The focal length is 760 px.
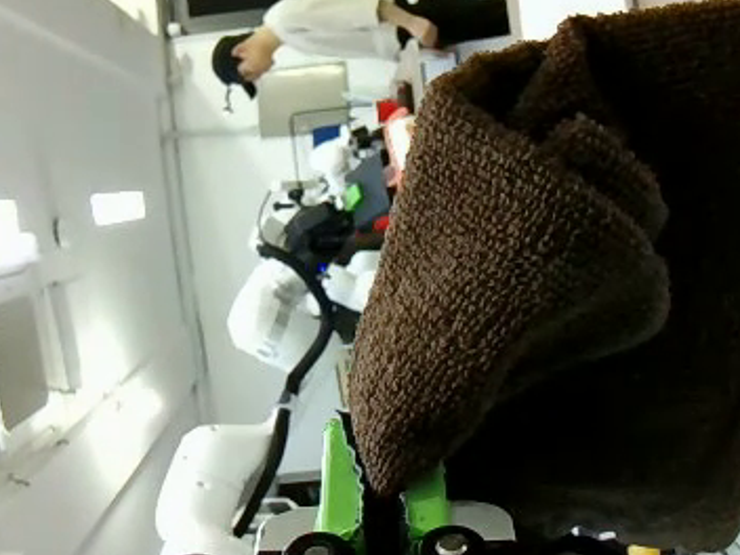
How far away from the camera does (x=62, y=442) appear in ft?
11.055

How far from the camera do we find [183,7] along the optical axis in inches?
245.26

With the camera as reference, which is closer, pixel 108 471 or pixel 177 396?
pixel 108 471

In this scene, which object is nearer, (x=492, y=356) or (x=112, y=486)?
(x=492, y=356)

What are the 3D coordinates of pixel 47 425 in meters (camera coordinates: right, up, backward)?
(-1.463, -0.688, -3.253)

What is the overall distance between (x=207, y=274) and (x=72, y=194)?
2414mm

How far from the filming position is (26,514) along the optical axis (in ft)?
9.445

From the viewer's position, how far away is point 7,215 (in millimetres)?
3098

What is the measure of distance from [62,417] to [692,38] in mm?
3695

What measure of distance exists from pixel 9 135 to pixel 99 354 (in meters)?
1.379

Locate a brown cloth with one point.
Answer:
(606, 286)

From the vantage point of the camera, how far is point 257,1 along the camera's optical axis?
20.403 ft

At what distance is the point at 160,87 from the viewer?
19.714 feet

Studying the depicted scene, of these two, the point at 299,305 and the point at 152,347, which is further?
the point at 152,347

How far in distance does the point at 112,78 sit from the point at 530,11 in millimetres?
4597

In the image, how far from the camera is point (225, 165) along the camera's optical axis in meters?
6.304

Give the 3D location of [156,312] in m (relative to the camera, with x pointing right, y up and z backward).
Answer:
(-1.478, -0.249, -5.198)

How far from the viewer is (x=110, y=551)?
3651mm
